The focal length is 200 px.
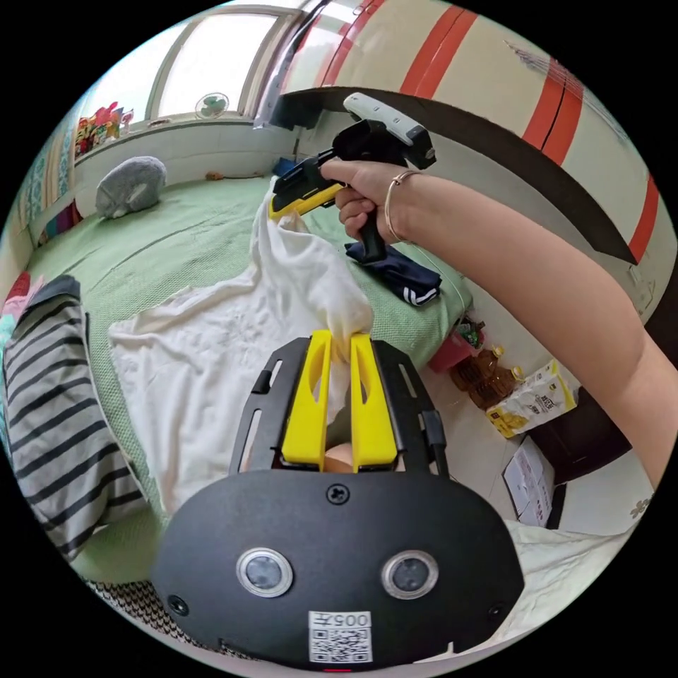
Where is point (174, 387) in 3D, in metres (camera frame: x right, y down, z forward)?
(-0.268, 0.069, 0.245)

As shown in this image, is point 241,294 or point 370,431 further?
point 241,294

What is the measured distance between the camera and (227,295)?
37.1cm

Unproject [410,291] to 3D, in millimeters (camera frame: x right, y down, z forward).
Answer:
(196, -151, 536)

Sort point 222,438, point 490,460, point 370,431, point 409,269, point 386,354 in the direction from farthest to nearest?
point 490,460, point 409,269, point 222,438, point 386,354, point 370,431

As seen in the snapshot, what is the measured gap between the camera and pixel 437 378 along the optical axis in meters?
1.091

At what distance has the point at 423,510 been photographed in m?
0.042

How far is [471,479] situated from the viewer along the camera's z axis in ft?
2.500

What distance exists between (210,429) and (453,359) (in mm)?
1099

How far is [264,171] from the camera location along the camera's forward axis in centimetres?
109.1

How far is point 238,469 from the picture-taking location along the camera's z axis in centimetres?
5.6

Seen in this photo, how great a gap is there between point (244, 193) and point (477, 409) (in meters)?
1.843

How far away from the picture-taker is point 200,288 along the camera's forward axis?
1.189 ft

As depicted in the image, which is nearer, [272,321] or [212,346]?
[212,346]

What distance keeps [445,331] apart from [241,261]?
0.633 m

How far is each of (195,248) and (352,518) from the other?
632 mm

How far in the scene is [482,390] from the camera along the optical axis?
1.013 metres

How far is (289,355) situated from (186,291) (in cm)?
41.5

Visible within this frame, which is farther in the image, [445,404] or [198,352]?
[445,404]

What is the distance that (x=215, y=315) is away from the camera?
33.9cm

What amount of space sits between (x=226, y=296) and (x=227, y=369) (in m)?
0.171

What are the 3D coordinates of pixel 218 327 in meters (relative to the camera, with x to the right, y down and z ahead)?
(-0.232, -0.031, 0.329)

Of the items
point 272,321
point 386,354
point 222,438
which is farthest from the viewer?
point 272,321
